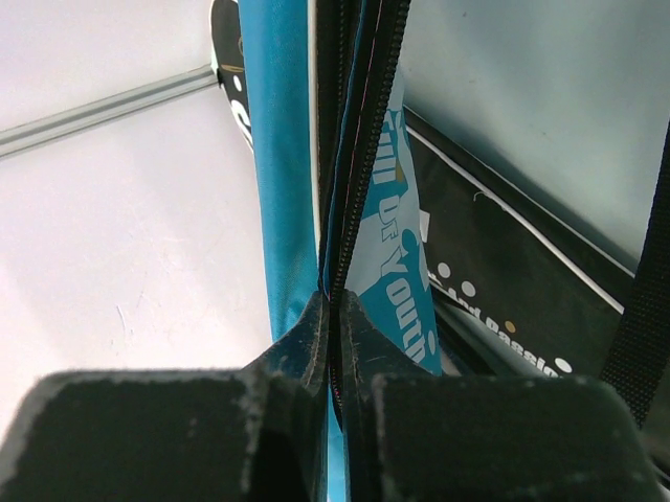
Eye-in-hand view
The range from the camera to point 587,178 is 21.8 cm.
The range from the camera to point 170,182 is 74.1 cm.
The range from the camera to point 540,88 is 21.7 cm.
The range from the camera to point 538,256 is 23.9 cm.
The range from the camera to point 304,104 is 13.3 cm.
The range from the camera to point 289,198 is 14.5 cm.
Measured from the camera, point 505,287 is 26.8 cm away.
